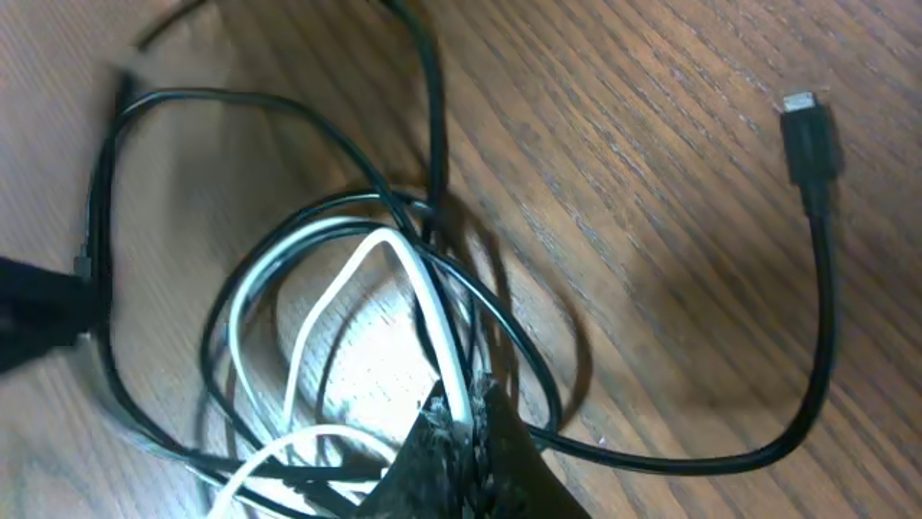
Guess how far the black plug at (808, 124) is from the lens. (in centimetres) I'd say 13.8 centimetres.
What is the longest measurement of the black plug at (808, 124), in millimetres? I'd say 38 millimetres.
